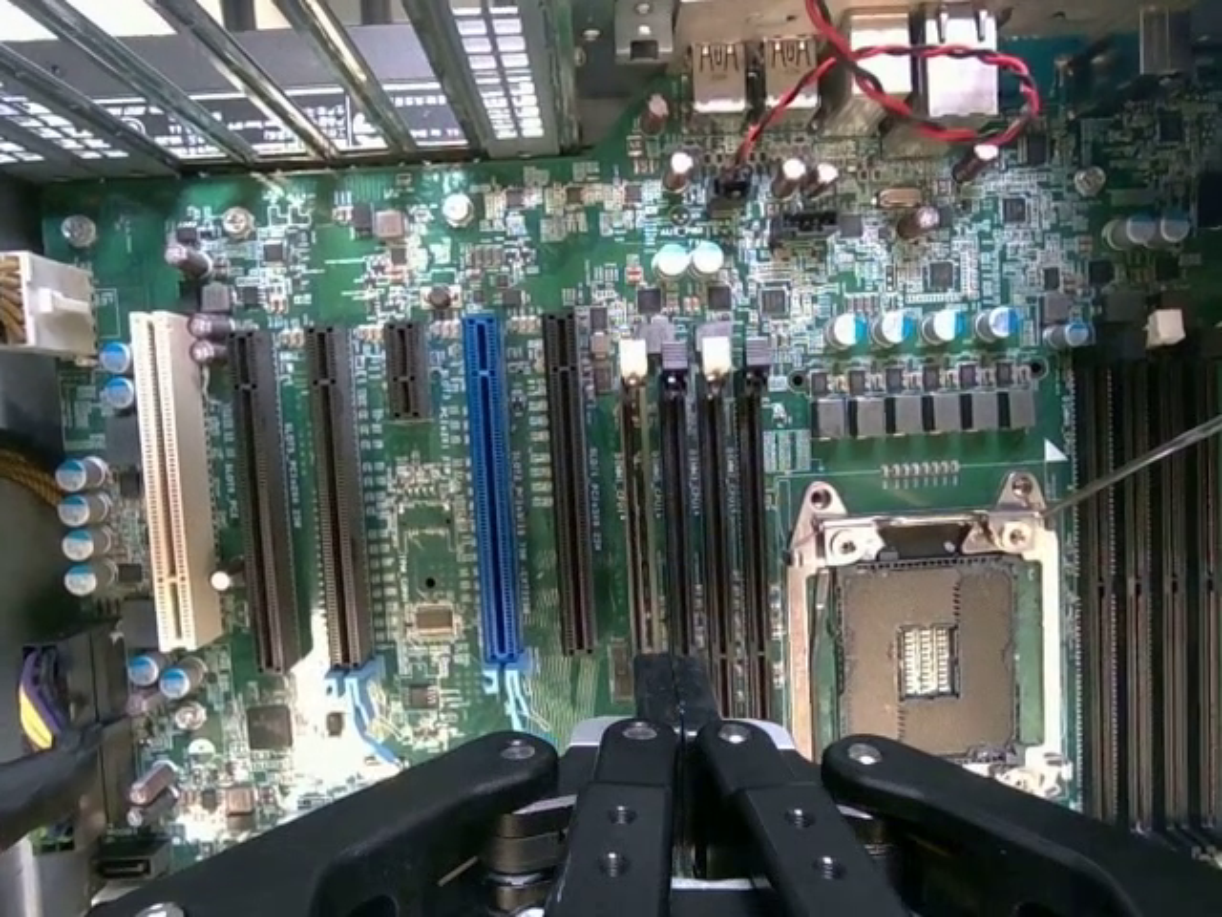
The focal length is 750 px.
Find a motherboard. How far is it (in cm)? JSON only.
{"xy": [455, 438], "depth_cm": 20.4}
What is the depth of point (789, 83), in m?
0.185
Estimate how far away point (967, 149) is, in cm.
20.1
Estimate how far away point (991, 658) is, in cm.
20.8
